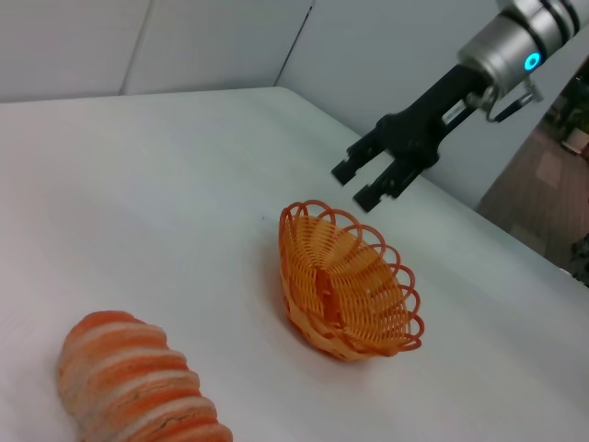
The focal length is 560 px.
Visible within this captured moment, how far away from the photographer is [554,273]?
0.777 m

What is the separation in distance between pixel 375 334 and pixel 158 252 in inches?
6.87

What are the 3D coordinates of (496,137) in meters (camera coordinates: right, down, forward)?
(0.300, -0.124, 0.815)

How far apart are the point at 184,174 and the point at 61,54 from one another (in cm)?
15.3

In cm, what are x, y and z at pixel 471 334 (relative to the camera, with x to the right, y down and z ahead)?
(17.3, 10.5, 53.3)

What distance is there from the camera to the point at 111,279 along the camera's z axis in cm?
37.4

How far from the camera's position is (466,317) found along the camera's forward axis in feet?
1.831

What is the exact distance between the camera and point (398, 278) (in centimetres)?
56.1

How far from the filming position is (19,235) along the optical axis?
37.0 cm

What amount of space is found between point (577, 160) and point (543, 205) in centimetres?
177.7

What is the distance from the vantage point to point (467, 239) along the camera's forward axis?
736mm

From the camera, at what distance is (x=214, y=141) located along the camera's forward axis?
63.1 cm

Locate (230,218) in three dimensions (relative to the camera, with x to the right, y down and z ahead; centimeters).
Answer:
(-5.2, -0.4, 50.8)

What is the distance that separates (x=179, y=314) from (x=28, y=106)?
0.876 ft

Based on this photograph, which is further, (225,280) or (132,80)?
(132,80)

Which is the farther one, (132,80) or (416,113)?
(132,80)

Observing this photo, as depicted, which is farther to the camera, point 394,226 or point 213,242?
point 394,226

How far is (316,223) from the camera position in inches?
18.86

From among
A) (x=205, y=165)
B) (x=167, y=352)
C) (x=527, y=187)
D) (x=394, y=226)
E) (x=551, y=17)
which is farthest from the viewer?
(x=527, y=187)

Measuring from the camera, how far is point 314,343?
0.400 meters

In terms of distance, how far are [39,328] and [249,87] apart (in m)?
0.613

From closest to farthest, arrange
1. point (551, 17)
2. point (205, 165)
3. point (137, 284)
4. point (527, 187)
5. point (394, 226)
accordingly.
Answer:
point (137, 284) < point (551, 17) < point (205, 165) < point (394, 226) < point (527, 187)

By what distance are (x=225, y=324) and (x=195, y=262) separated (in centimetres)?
6.4
